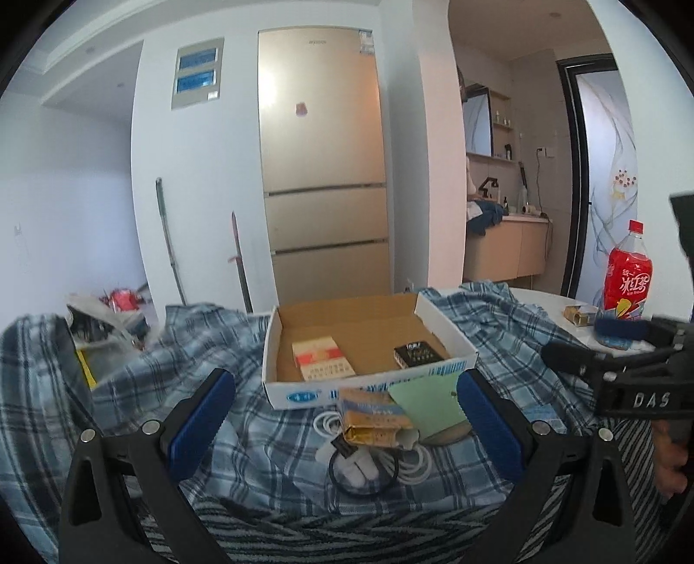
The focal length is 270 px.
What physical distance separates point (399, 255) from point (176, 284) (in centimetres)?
148.6

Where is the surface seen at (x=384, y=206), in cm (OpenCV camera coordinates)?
(16.2, -37.6, 111.7)

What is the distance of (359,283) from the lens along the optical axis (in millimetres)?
1214

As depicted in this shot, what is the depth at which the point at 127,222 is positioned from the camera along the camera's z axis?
96.06 inches

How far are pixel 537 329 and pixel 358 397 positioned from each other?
0.28 metres

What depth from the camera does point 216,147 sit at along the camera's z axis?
1267mm

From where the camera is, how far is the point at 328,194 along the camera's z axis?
3.435ft

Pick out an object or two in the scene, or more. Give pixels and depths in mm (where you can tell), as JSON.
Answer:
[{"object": "red drink bottle", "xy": [626, 277]}, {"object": "blue plaid cloth", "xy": [164, 373], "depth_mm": 269}, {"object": "tan-and-red pack", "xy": [321, 358], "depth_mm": 312}, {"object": "small pack", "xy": [580, 314]}, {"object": "black pack", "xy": [416, 354], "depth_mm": 313}, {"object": "green card", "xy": [427, 403], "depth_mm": 230}]

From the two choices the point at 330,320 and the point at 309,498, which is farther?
the point at 330,320

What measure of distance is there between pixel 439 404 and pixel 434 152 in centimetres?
126.9

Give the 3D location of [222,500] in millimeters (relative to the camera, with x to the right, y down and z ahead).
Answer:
(-88, 147, 131)

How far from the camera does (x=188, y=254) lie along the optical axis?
1.45 m

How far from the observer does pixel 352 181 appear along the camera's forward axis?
105.0 centimetres

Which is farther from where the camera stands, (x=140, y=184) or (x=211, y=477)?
(x=140, y=184)

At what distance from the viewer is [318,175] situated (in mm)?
1010

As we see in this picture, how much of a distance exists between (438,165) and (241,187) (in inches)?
43.38

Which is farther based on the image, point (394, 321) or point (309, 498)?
point (394, 321)

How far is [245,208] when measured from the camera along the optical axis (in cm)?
144.7
